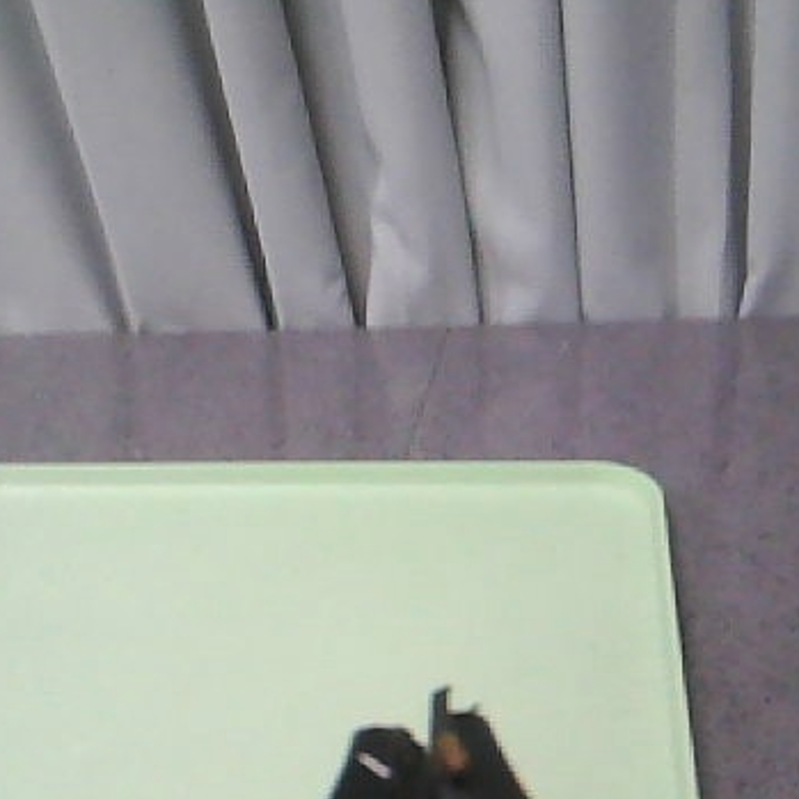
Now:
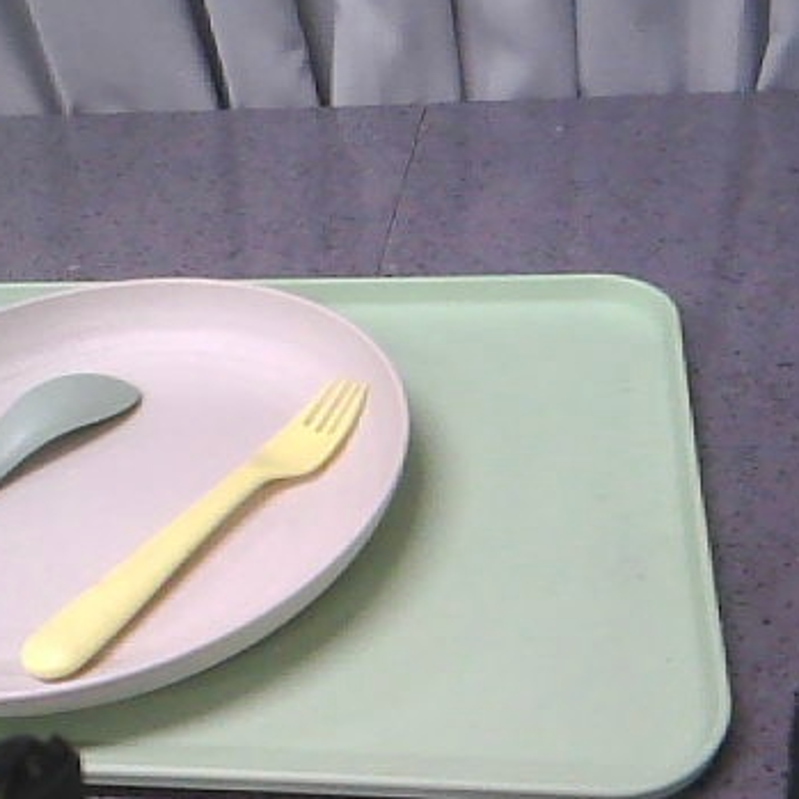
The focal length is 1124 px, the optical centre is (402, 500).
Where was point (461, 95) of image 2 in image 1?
[479, 319]
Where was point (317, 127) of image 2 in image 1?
[353, 344]
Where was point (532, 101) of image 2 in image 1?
[541, 325]
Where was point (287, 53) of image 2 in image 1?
[329, 284]
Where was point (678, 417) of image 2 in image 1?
[670, 576]
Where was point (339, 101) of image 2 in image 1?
[373, 324]
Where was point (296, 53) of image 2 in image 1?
[337, 284]
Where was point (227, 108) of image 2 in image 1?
[275, 329]
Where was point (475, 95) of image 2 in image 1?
[491, 319]
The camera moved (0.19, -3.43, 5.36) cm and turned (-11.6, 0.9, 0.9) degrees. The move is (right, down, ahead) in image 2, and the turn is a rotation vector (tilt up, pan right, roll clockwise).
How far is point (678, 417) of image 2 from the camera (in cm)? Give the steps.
Same point in image 1: (670, 576)
Lens distortion: small
With the camera's turn undone = (670, 576) rotated by (11.6, -0.9, -0.9) degrees = (653, 343)
Parallax in y = 343 - 417 = -74 px
Pixels from centre = 343 - 500 = -157 px
Depth = (focal length · move down - pixels from centre · move ahead) / parallax = (1124 · (-3.43) - (-157) · 5.36) / (-74) = (-3855.32 - (-841.52)) / (-74) = -3013.8 / (-74) = 40.7 cm
